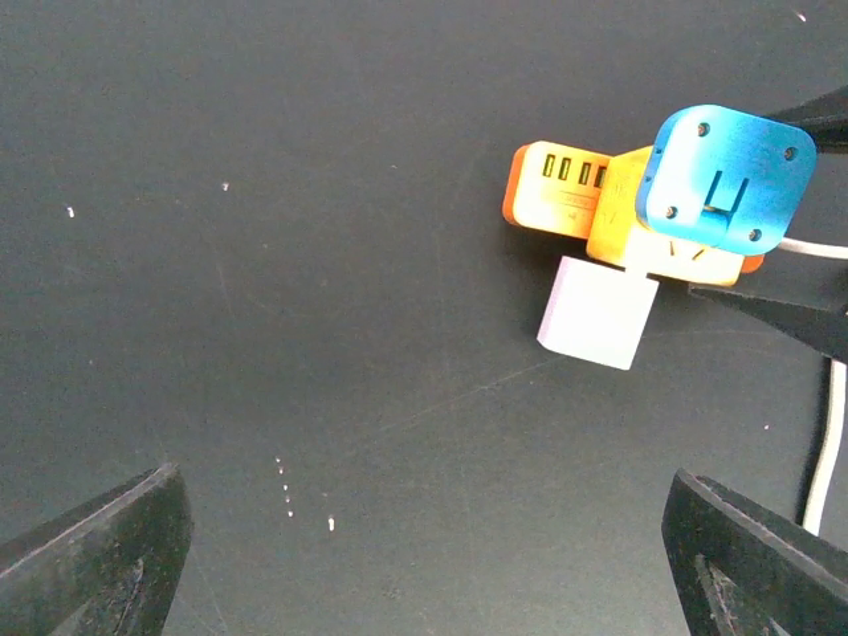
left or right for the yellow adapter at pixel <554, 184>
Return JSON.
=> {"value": "right"}
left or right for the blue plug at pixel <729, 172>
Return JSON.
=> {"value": "right"}
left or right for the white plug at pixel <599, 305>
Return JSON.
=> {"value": "right"}
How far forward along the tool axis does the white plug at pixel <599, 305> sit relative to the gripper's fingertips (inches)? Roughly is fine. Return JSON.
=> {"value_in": 7}
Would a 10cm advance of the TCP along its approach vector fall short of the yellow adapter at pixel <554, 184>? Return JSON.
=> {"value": true}
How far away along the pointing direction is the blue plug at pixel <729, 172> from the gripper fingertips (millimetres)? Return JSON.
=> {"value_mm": 154}
